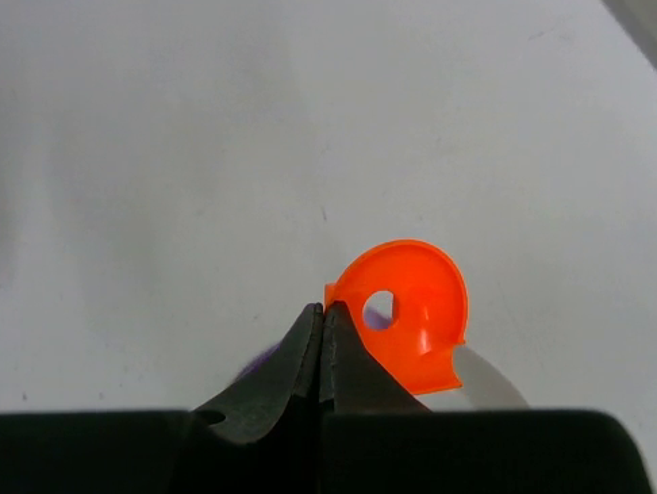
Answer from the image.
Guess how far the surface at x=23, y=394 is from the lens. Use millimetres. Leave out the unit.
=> 325
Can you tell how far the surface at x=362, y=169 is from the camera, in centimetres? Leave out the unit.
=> 37.4
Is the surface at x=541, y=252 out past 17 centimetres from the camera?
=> yes
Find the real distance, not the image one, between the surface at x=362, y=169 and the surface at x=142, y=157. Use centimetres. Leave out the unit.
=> 16.2
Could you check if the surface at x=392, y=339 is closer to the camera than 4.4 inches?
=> no
